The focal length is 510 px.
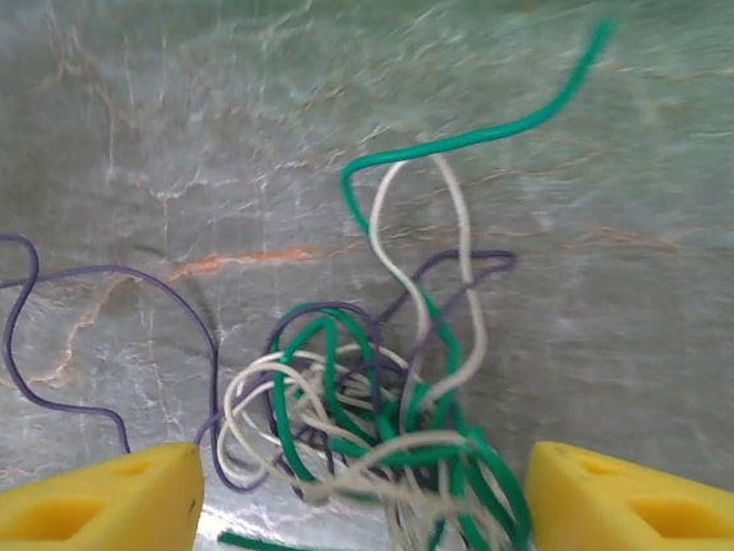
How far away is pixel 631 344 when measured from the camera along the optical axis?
0.484 ft

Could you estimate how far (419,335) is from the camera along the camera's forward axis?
6.27 inches

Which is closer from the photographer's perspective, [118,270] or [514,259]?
[514,259]

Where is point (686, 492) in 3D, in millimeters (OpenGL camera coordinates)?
(45, -31, -71)

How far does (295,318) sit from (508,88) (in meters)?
0.104

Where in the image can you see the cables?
[371,423]

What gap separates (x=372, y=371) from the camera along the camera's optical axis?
15.3 cm

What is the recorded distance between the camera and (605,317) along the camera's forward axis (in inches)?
5.90

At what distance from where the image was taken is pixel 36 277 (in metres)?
0.190

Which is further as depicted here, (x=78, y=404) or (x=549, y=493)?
(x=78, y=404)

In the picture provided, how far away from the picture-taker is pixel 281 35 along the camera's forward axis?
0.186 m

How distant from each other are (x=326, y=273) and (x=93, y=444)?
10.2cm

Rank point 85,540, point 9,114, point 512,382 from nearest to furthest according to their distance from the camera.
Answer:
point 85,540
point 512,382
point 9,114

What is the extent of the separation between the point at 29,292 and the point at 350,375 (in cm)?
13.1

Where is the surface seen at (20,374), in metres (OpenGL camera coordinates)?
(-0.129, -0.037, -0.185)

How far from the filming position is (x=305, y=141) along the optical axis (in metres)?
0.177

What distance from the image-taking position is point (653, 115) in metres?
0.156

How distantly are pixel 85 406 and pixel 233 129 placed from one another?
0.112 meters
